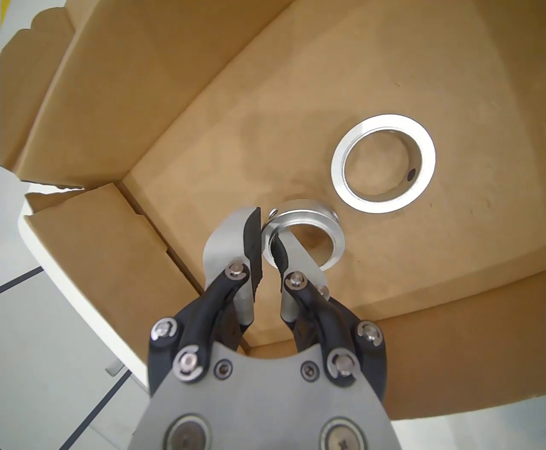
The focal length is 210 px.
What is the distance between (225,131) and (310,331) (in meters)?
0.125

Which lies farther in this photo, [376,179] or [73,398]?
[73,398]

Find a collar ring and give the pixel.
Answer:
(335, 238)

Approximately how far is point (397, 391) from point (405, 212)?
104 millimetres

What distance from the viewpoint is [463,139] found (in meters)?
0.097

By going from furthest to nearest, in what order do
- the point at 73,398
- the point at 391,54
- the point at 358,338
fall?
1. the point at 73,398
2. the point at 391,54
3. the point at 358,338

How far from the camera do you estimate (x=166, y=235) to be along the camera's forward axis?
181mm

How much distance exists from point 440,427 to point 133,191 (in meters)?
0.377

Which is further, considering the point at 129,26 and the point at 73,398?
the point at 73,398

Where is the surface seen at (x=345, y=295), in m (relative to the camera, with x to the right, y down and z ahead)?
(0.059, 0.050, 0.149)

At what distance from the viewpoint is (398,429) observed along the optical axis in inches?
7.72

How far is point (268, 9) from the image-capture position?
0.096m

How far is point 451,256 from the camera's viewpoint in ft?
0.388

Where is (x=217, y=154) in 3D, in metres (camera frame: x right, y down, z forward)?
(-0.034, -0.051, 0.140)

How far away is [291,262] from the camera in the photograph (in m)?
0.097

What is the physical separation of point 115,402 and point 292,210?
0.674 metres

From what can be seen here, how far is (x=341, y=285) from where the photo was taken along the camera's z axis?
0.147 m

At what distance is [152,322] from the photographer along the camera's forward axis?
0.156 metres
